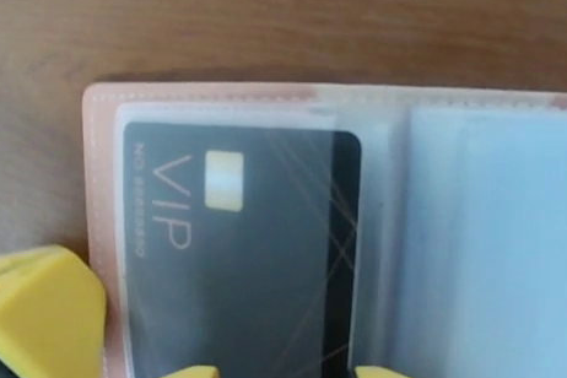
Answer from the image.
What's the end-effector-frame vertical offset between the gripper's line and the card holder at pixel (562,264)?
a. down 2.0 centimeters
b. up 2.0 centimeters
b
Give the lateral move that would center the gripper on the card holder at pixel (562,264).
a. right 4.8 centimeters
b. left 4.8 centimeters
a
